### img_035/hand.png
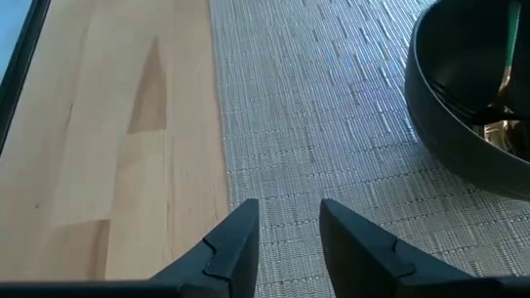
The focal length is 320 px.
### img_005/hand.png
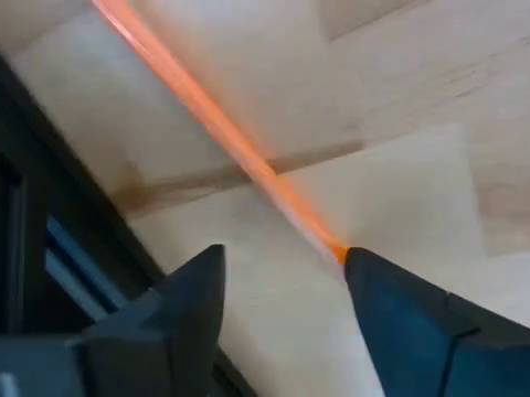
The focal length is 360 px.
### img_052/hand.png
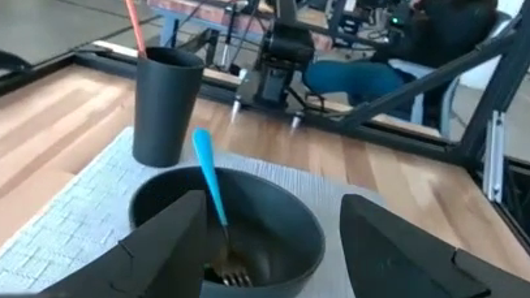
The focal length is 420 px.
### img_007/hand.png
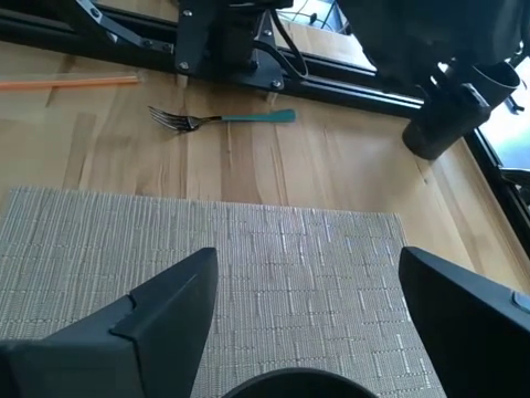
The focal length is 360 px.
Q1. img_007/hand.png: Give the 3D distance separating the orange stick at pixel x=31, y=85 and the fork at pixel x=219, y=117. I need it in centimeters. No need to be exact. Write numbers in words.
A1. eighteen centimetres

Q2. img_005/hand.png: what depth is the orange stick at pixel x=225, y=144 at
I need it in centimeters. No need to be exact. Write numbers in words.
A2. eleven centimetres

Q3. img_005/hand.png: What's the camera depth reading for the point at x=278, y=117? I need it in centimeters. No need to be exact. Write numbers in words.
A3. ten centimetres

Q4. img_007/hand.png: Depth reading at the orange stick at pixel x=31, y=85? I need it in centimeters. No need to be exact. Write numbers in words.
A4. thirty-five centimetres

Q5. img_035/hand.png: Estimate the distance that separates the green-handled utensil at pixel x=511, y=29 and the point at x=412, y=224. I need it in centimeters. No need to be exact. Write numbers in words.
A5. fifteen centimetres

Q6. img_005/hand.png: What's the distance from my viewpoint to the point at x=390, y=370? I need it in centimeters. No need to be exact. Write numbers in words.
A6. eight centimetres

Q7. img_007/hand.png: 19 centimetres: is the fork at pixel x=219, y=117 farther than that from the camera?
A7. yes

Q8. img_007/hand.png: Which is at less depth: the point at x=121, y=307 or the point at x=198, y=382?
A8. the point at x=121, y=307

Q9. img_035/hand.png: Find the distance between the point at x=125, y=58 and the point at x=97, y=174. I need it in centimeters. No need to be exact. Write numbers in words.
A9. twelve centimetres

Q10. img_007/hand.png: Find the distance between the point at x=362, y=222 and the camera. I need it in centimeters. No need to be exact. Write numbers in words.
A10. thirty-seven centimetres

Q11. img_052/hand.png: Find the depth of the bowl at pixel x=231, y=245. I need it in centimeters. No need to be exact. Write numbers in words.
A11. thirty-eight centimetres

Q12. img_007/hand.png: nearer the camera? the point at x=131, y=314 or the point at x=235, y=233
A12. the point at x=131, y=314

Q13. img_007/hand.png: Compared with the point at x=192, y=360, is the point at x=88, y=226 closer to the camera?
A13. no

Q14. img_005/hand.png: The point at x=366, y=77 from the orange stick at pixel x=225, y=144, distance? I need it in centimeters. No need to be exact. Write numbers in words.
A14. four centimetres

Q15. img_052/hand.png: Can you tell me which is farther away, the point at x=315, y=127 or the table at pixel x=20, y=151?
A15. the point at x=315, y=127

